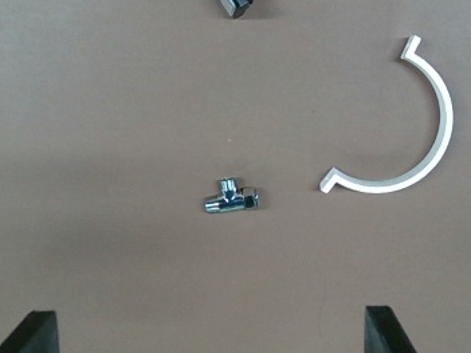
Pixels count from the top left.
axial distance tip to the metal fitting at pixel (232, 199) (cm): 42
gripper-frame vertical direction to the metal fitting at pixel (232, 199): down
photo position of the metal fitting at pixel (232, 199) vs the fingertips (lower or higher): higher
